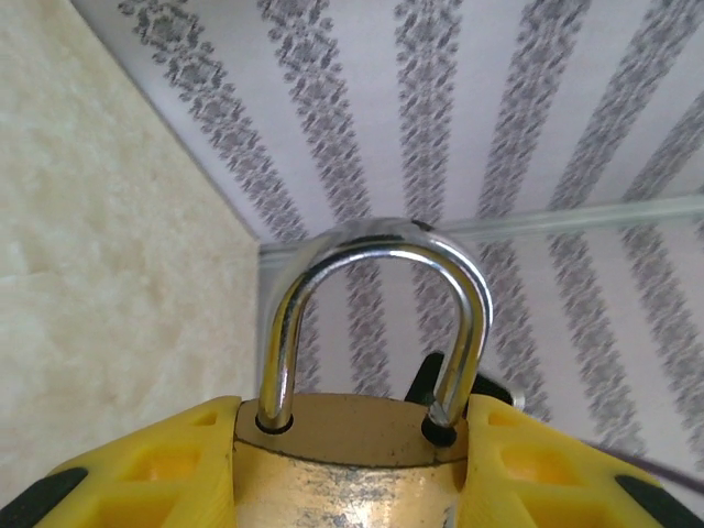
Give the depth of the padlock at pixel (x=352, y=462) relative to the camera.
A: 5 cm B: 7 cm
Answer: B: 7 cm
Give the depth of the spot at pixel (x=443, y=197) relative to the camera.
A: 78 cm B: 537 cm C: 148 cm D: 282 cm
Answer: A: 78 cm
Give the depth of the spot at pixel (x=552, y=270) relative to the camera.
A: 82 cm B: 176 cm C: 378 cm
Answer: A: 82 cm
Give the depth of the spot at pixel (x=155, y=240) relative to the camera.
A: 5 cm B: 10 cm C: 23 cm D: 50 cm
Answer: D: 50 cm
